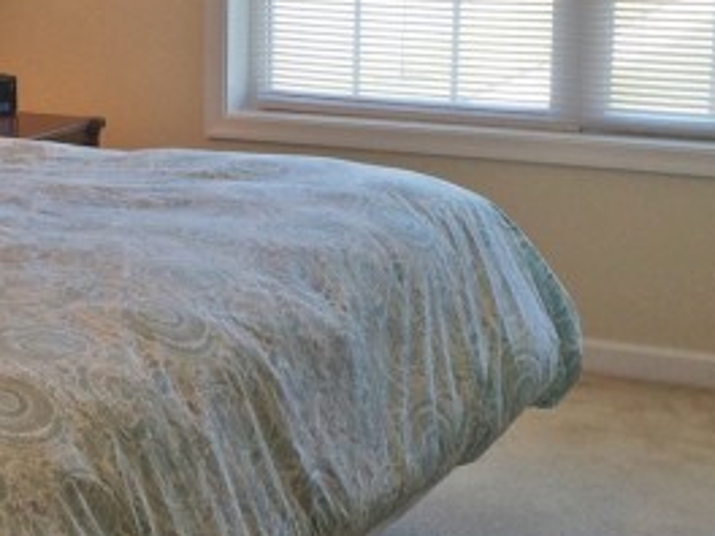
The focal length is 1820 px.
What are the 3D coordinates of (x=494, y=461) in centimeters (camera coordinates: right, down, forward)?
(30, 43, 412)

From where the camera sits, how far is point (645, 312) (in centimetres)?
477

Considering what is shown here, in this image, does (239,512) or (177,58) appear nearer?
(239,512)

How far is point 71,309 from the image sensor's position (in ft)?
8.37

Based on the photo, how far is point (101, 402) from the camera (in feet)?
7.45

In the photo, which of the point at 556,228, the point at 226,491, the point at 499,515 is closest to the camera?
the point at 226,491

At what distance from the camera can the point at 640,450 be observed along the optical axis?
4.24 meters

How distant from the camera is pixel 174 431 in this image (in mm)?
2350

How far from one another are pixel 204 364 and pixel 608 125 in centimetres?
251

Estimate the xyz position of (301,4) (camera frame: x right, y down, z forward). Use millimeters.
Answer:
(-155, -731, 5070)

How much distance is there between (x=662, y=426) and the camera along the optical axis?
4414 mm

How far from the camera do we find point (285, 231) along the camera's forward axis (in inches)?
119

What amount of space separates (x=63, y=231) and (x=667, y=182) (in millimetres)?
2078

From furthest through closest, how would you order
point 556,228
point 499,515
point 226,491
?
point 556,228
point 499,515
point 226,491

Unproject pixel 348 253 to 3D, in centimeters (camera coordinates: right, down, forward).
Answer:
(-2, -2, 300)

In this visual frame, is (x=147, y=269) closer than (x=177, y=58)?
Yes

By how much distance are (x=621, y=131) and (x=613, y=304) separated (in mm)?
444

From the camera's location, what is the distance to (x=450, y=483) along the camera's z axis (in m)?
3.97

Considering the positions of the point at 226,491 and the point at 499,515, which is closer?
the point at 226,491

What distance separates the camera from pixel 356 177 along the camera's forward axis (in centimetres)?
348

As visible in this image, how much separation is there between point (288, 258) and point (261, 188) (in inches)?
18.9

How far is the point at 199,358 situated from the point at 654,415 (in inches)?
87.2

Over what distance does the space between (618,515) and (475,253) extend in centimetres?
77
